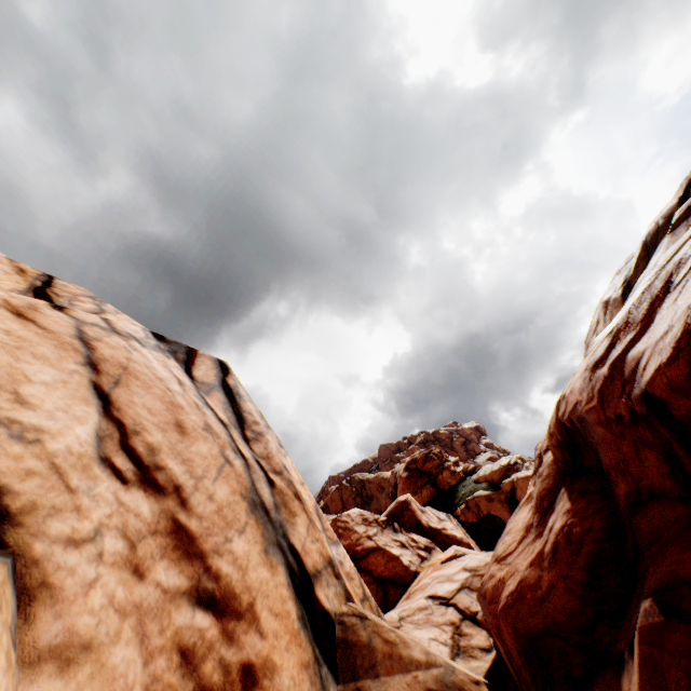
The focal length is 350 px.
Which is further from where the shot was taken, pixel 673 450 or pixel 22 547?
pixel 673 450

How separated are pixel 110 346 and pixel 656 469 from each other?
1029cm

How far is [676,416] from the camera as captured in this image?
4.66 meters

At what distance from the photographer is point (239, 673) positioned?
18.6 feet

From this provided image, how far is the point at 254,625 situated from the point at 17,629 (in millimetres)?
4278

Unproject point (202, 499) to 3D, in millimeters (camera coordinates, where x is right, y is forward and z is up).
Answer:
(-2979, 7195, -3204)

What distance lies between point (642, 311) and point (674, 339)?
1770 mm

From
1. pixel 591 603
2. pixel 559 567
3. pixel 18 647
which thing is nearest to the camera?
pixel 18 647

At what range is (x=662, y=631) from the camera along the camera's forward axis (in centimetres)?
413

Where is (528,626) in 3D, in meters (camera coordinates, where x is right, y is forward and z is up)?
(3.83, 7.22, -5.88)

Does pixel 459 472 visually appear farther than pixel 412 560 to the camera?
Yes

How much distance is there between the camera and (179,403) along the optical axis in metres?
8.45

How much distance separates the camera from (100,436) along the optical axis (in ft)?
18.8

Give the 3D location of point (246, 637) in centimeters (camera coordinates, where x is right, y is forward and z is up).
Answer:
(-177, 620, -524)

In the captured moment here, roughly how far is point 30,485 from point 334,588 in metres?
8.27

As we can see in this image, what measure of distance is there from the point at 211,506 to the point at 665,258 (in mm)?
10263

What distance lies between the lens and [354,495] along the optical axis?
77.5 metres

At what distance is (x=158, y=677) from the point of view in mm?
4477

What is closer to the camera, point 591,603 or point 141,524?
point 141,524

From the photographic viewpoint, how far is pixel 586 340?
15711mm

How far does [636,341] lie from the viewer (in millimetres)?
5648

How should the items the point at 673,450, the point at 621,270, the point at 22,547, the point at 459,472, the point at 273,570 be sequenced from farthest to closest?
the point at 459,472
the point at 621,270
the point at 273,570
the point at 673,450
the point at 22,547

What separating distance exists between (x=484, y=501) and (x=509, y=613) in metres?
42.9
